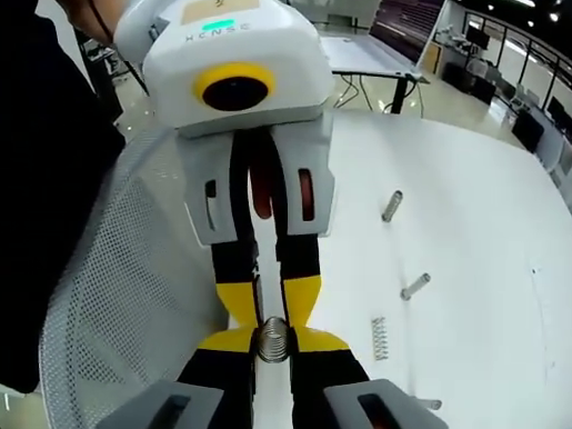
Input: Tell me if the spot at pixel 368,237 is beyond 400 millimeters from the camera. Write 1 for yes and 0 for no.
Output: 0
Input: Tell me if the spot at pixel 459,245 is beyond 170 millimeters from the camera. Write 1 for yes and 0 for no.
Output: 1
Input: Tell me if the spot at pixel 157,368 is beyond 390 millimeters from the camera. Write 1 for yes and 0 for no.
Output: 0
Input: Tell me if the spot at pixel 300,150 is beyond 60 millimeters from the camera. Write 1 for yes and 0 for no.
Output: 1
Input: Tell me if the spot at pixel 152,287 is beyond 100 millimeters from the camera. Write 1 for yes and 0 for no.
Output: 1
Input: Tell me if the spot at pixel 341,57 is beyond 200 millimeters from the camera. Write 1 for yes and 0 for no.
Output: 1
